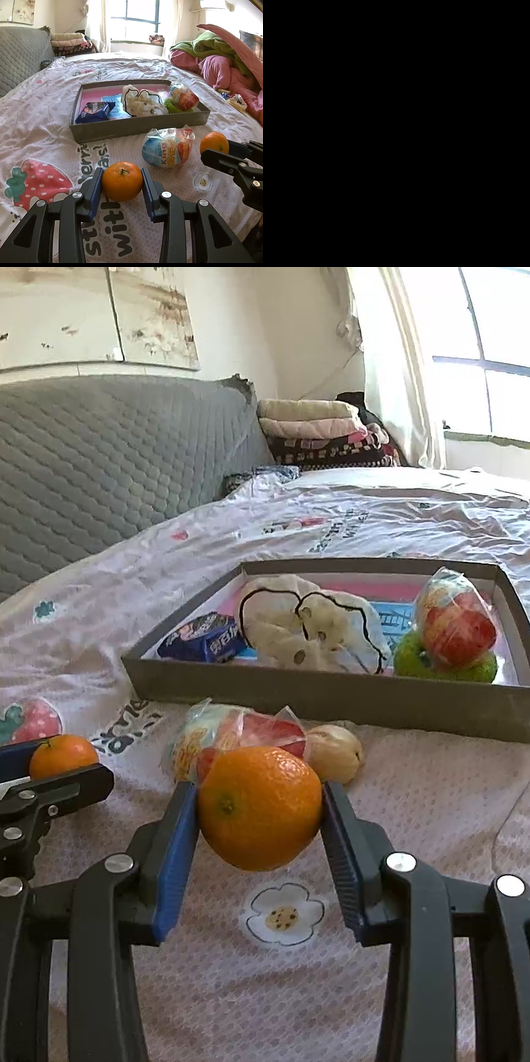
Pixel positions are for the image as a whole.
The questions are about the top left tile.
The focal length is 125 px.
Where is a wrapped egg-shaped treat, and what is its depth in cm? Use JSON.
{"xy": [167, 149], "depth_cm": 14.0}
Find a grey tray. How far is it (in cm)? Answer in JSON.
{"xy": [139, 127], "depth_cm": 21.8}
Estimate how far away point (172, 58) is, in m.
0.832
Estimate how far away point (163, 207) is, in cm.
7.0
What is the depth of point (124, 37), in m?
2.465
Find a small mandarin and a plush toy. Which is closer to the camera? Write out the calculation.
Small mandarin: pixel (122, 181), depth: about 9.5 cm
Plush toy: pixel (141, 103), depth: about 21.9 cm
Depths: 9.5 < 21.9
Answer: small mandarin
